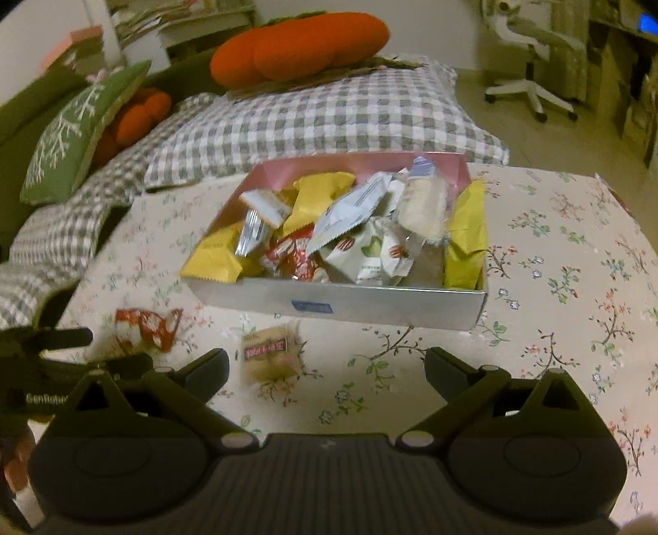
farther from camera (the spot at (233, 388) vs the spot at (547, 102)):
the spot at (547, 102)
measured depth of the spot at (298, 242):
250 millimetres
lens-to-spot at (332, 335) distance:
233 millimetres
distance from camera to the spot at (93, 316):
305 millimetres
proximity winner the spot at (108, 122) vs the spot at (90, 216):
the spot at (90, 216)
